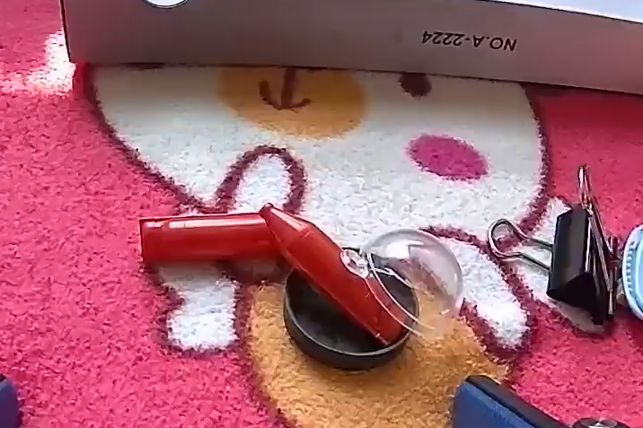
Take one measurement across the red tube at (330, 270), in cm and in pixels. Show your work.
Real size ≈ 4.7 cm
Edges: (263, 208), (401, 335)
Size in the image = √((401 − 263)² + (335 − 208)²) = 188 px
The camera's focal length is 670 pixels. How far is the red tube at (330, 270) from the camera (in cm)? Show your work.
Depth = focal length × real size / size in the image = 670 × 4.7 / 188 = 16.8 cm
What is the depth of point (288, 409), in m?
0.150
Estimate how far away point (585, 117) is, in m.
0.236
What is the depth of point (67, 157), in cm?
21.3
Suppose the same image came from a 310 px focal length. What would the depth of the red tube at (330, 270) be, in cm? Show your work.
Depth = focal length × real size / size in the image = 310 × 4.7 / 188 = 7.8 cm
